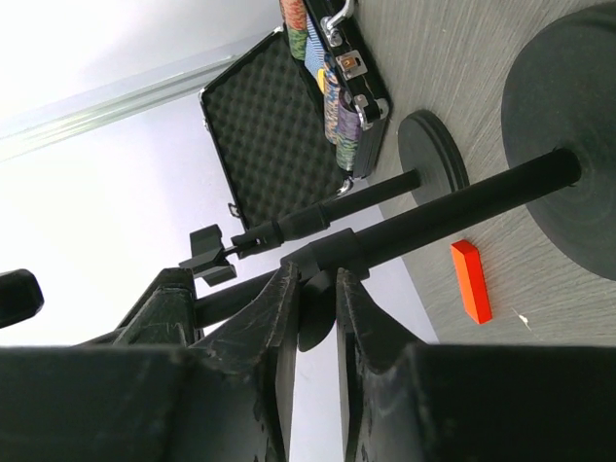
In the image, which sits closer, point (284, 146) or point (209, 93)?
point (284, 146)

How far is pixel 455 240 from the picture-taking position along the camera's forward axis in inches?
15.38

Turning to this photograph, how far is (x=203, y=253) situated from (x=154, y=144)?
0.543 meters

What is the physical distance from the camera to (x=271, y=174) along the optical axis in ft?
2.293

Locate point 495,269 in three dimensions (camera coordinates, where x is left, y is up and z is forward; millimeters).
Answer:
(-150, -31, 329)

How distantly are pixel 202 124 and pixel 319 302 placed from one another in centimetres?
73.7

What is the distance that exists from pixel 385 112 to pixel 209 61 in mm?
519

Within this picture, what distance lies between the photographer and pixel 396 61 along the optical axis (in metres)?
0.371

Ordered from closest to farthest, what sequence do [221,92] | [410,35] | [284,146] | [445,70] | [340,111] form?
[445,70] → [410,35] → [340,111] → [284,146] → [221,92]

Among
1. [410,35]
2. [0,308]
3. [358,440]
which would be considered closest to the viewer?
[358,440]

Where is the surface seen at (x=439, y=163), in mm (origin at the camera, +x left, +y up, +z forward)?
(-102, 52, 322)

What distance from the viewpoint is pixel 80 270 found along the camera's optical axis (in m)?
0.760

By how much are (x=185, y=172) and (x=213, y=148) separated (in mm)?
69

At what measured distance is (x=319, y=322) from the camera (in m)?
0.138

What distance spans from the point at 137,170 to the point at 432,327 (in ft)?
1.961

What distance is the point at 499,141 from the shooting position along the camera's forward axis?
0.833 feet

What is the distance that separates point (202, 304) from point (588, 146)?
0.164m

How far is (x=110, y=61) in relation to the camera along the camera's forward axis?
2.475ft

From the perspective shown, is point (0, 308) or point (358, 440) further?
point (0, 308)

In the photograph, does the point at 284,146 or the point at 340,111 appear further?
the point at 284,146

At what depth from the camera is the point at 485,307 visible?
36.9 centimetres

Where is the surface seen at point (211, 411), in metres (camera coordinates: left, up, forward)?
(0.011, -0.020, 0.046)

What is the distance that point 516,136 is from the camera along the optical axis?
0.200 meters
